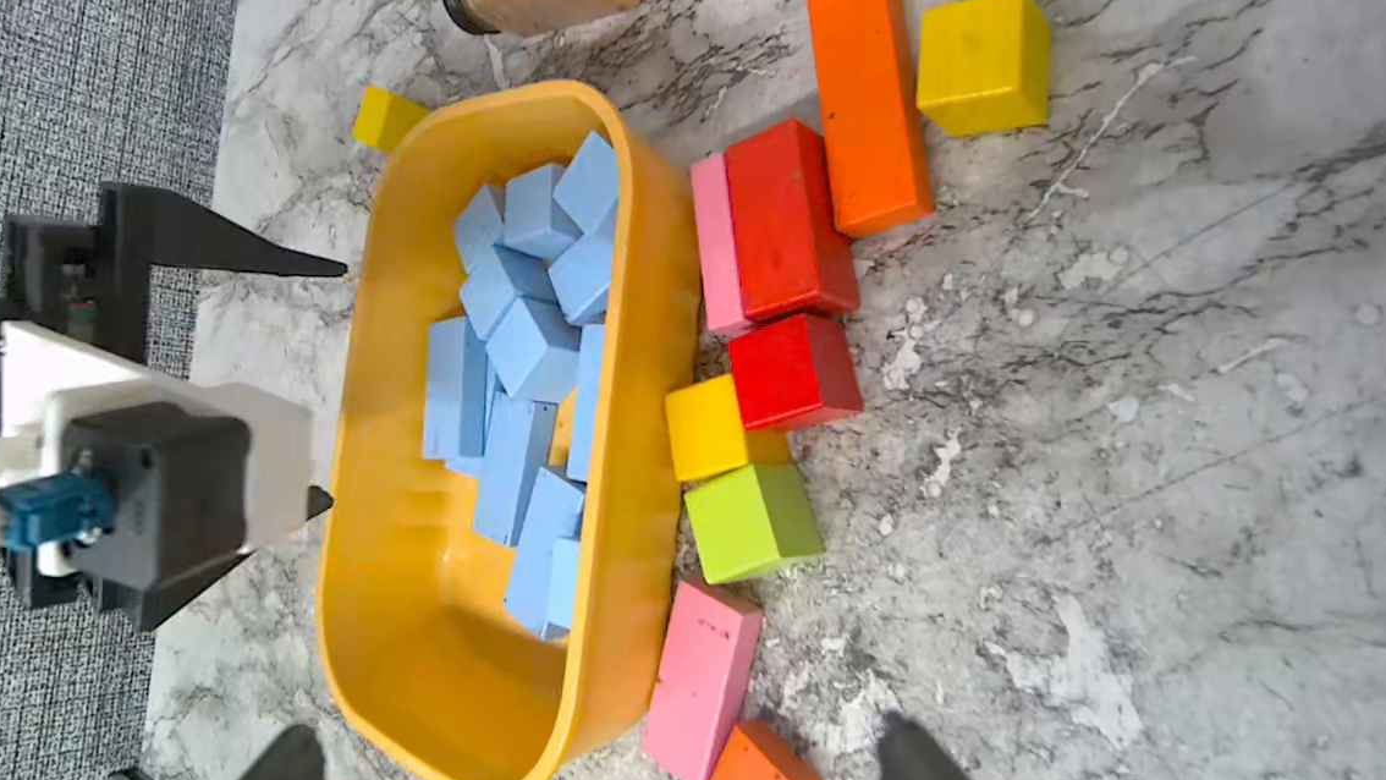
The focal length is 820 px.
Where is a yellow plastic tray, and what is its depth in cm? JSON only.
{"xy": [479, 702], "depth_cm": 35.8}
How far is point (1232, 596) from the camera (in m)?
0.207
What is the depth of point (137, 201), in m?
0.231
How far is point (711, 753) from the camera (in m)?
0.286
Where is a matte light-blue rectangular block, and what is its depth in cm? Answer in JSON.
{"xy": [537, 345], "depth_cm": 35.6}
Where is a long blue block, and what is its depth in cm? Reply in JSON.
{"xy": [521, 432], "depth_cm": 37.2}
